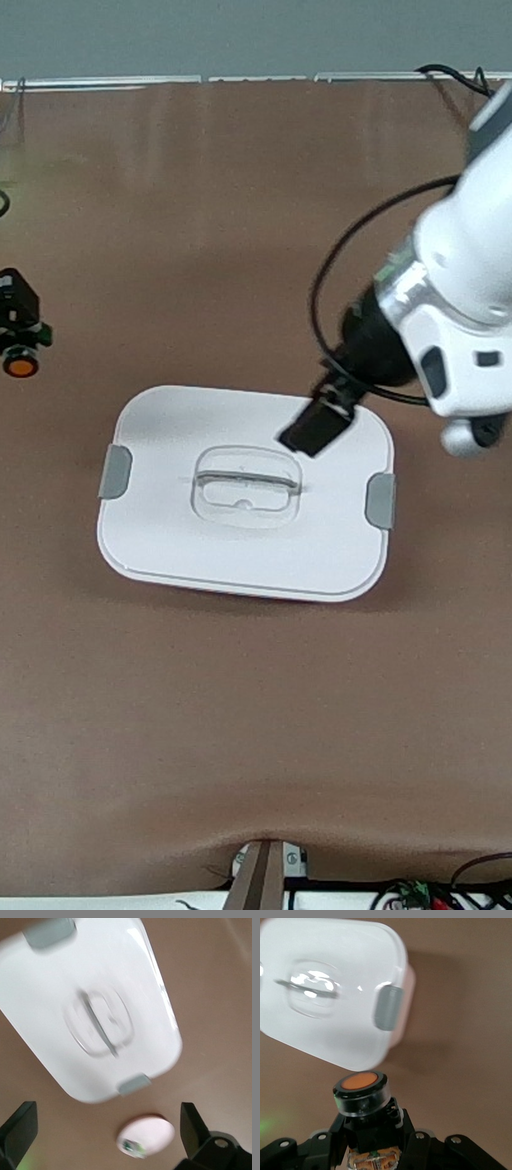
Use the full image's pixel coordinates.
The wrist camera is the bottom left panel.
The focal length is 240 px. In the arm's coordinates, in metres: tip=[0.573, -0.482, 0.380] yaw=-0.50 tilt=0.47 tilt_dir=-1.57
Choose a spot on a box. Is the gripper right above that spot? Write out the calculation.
Box: pixel (85, 996)
Where the gripper would land: (79, 994)
Gap right in the image ~ 0.008 m
Gap up in the image ~ -0.004 m
Image right, in the arm's axes = (cos(yaw), sin(yaw)) = (cos(-0.50), sin(-0.50)) = (0.878, -0.479)
Image up, in the arm's axes = (-sin(yaw), cos(yaw)) = (0.479, 0.878)
Move = gap right * image right + gap up * image up = 0.008 * (0.878, -0.479) + (-0.004) * (0.479, 0.878) = (0.005, -0.007) m
Target = tip + move = (0.573, -0.482) + (0.005, -0.007) = (0.578, -0.489) m
Distance to move = sqrt(0.005**2 + (-0.007)**2) = 0.009 m
Lined up (within 0.02 m)? 0.009 < 0.02, so yes
